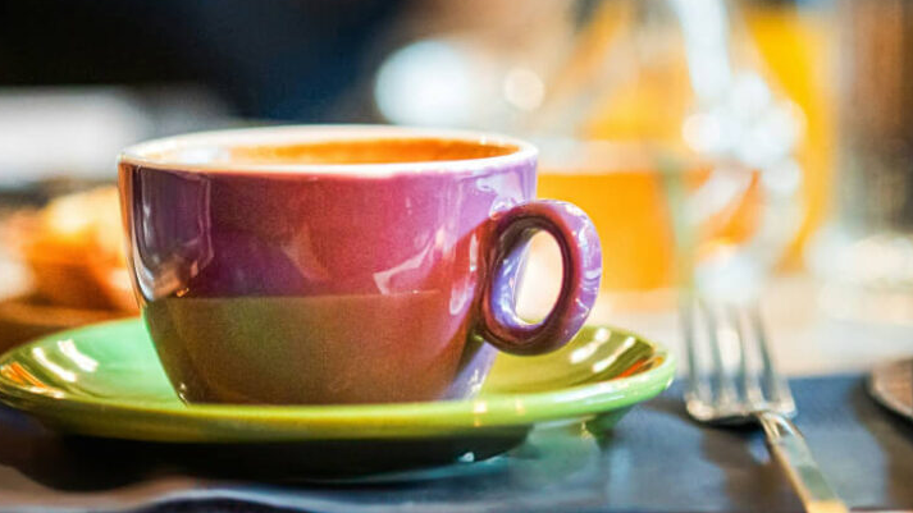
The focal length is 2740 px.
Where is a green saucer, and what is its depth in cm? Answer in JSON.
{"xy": [333, 435], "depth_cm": 58.4}
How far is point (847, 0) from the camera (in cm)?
89.8
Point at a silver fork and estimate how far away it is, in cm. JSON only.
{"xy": [771, 407], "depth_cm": 65.4}
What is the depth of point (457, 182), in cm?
62.1
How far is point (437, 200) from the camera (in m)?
0.620
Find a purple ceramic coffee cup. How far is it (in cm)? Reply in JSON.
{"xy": [343, 260], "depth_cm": 61.5}
